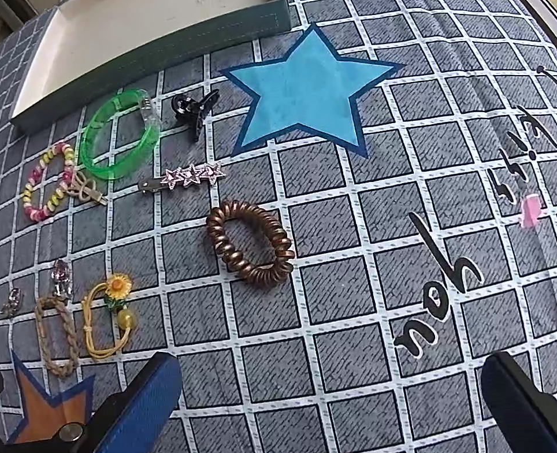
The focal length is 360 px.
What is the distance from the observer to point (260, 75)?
0.847ft

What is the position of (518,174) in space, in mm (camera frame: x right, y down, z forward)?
(157, -38, 195)

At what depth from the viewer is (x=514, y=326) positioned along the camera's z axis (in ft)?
0.55

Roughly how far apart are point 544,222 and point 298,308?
6.62 inches

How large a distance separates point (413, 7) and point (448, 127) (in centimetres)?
13.2

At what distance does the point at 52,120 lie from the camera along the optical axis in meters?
0.30

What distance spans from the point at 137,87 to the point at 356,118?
19.6cm

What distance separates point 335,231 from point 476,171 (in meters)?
0.10

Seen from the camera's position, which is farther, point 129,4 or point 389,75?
point 129,4

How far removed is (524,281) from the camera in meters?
0.17

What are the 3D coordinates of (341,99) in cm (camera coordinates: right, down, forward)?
(4.2, -9.0, 23.7)

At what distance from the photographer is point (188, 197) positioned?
236 mm

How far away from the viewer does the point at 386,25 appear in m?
0.26

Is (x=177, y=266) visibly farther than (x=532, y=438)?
Yes

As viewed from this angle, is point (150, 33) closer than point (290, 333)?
No

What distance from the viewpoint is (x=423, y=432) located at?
0.16 metres

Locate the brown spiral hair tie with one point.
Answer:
(251, 242)

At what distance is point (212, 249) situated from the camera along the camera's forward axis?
8.67 inches
